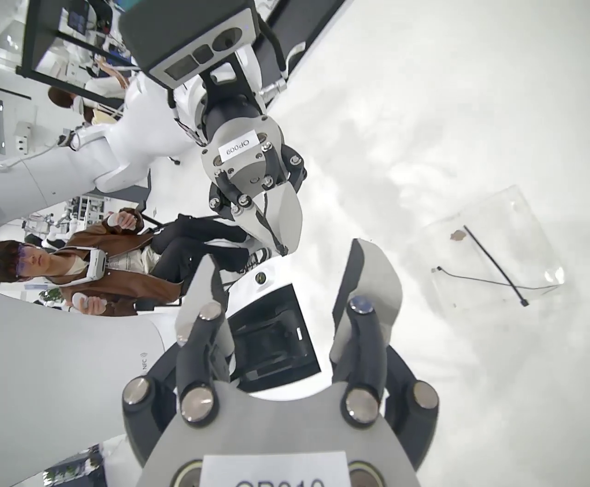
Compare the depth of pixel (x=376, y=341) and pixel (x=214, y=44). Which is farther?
pixel (x=214, y=44)
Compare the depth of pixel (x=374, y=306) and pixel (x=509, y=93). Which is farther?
pixel (x=509, y=93)
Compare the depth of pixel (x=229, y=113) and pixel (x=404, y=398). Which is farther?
pixel (x=229, y=113)
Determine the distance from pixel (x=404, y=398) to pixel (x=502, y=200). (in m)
0.241
